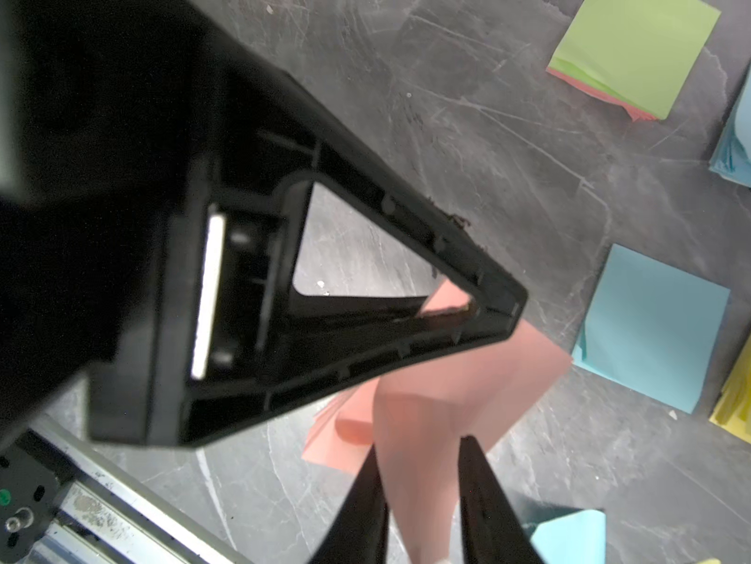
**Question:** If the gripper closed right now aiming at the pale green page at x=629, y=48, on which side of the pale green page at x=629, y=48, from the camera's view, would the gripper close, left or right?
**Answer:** left

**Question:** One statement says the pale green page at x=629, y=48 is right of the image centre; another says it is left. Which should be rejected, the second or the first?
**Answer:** the second

